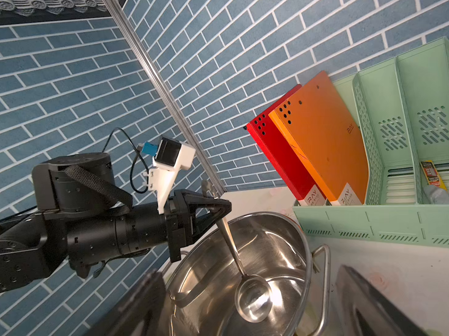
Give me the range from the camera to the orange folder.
Around 17.1 inches
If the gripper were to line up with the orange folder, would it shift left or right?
Right
